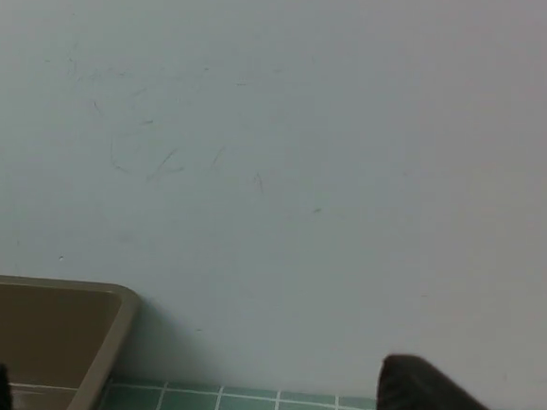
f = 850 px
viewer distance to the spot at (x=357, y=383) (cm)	72.2
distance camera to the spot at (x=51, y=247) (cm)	69.8
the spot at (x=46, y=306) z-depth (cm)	69.6
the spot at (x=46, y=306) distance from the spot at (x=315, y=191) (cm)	24.2
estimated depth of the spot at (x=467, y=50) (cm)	60.9
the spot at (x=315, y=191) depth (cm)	65.9
